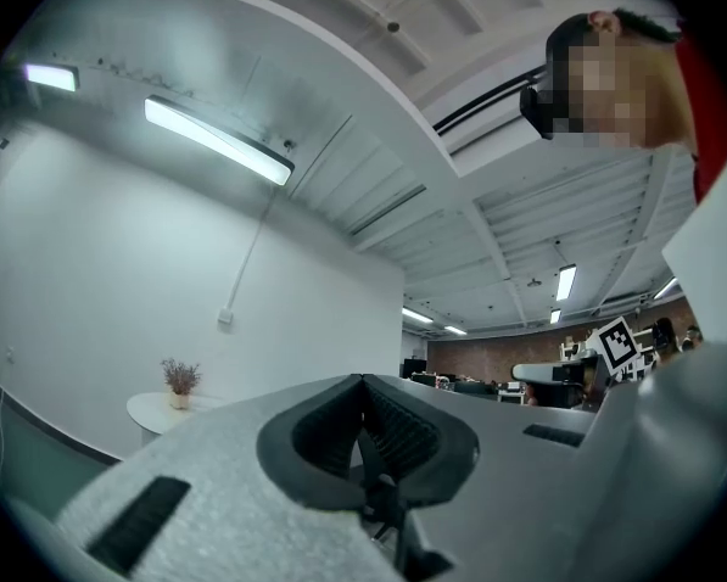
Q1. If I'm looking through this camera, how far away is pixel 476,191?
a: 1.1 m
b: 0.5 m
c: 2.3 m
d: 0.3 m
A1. a

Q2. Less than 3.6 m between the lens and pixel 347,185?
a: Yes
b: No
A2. a

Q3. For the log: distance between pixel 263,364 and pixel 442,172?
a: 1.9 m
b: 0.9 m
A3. a

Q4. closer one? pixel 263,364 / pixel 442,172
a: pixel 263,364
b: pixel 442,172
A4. b

